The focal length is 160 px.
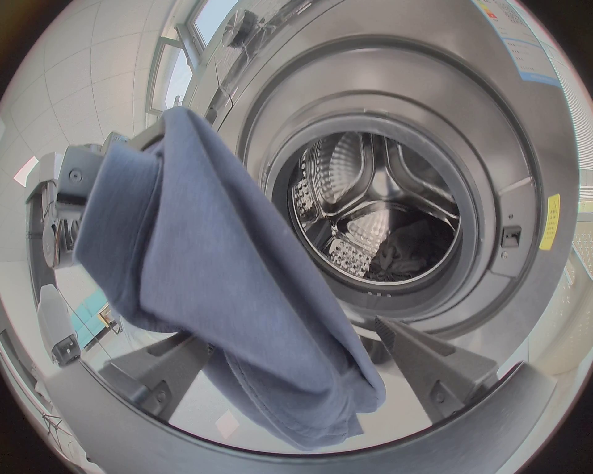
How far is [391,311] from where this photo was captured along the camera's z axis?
0.227m

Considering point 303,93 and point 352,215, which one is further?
point 352,215

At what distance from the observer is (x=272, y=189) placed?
24.6 cm

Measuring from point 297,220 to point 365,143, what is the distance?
0.893 feet

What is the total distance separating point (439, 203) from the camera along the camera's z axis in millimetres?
329

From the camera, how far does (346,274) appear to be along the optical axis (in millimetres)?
351

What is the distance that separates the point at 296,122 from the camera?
16.5 cm

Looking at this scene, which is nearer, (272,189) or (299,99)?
(299,99)

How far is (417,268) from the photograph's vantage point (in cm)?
27.7

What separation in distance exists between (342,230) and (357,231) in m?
0.056

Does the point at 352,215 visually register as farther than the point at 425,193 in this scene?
Yes

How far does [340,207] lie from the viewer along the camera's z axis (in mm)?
521

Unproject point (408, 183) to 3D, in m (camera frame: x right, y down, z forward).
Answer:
(0.281, -0.134, 0.346)

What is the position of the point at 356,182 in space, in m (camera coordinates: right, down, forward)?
(0.173, -0.155, 0.435)

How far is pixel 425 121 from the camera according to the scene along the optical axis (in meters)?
0.092

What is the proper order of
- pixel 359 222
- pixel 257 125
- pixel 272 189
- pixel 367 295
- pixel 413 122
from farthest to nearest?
pixel 359 222
pixel 367 295
pixel 272 189
pixel 257 125
pixel 413 122

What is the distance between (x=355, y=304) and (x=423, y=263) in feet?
0.544

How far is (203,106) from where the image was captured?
216mm

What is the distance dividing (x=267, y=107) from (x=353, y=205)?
1.281 feet

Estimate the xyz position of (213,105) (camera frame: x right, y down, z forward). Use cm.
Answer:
(-13.8, -21.7, 20.1)

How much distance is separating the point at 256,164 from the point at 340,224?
38.9 cm

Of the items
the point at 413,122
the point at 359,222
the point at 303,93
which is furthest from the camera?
the point at 359,222
